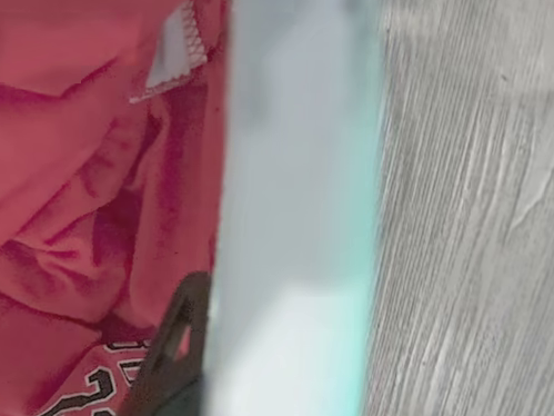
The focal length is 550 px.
- If I'm looking through this camera, how far away is the spot at pixel [4, 11]?
- Around 122 millimeters.
- If I'm looking through this camera, how far away is the spot at pixel [386, 190]?
- Around 301 millimeters.
- If I'm looking through this camera, how far away is the spot at pixel [476, 328]?
- Around 320 millimeters.
- If I'm looking through this camera, how far away is the spot at pixel [408, 257]?
- Around 313 millimeters.
- If I'm looking through this camera, how far away is the spot at pixel [51, 226]?
- Around 170 millimeters.
- If I'm looking through this camera, how far away is the spot at pixel [101, 214]?
- Around 182 millimeters.
